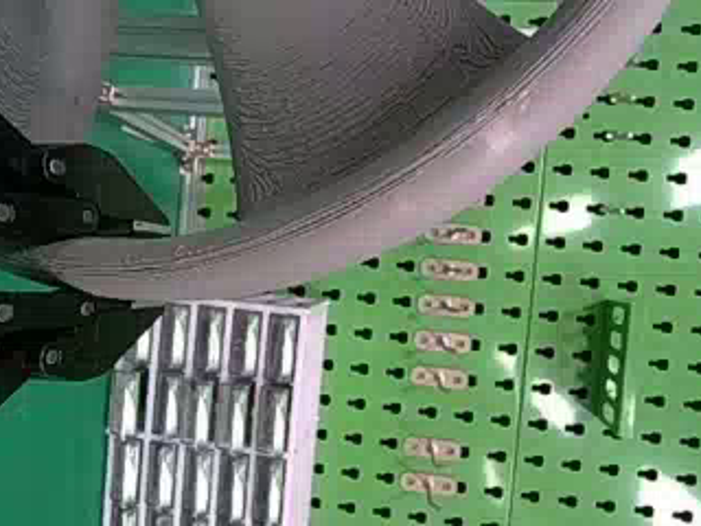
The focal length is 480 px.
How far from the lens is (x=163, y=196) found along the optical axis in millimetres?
632

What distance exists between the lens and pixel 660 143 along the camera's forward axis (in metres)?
0.606

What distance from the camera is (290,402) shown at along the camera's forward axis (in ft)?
1.707

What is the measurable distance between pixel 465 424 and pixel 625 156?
416mm

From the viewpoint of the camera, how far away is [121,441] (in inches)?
21.36

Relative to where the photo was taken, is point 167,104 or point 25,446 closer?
point 25,446

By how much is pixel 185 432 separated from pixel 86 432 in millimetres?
103

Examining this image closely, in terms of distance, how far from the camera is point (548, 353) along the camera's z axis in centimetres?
63.7

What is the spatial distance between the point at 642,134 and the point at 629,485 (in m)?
0.470

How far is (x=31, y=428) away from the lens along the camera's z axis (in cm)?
44.0

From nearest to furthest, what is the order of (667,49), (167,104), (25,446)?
1. (25,446)
2. (167,104)
3. (667,49)

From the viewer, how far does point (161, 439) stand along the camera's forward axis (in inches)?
21.05

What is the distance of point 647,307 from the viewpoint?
2.017 ft

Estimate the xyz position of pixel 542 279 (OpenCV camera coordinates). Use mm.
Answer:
(257, 22, 630)

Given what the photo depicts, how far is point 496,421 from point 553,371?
104 mm

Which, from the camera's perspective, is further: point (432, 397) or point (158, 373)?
point (432, 397)

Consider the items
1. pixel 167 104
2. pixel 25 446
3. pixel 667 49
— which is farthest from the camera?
pixel 667 49

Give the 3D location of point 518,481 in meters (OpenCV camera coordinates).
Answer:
(0.231, 0.301, 0.642)

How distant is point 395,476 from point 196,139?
55.4cm

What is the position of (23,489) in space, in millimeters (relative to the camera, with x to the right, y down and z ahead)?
(-306, 212, 439)

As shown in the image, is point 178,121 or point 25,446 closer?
point 25,446

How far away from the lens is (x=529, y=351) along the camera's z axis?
2.081ft

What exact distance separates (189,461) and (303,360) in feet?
0.562
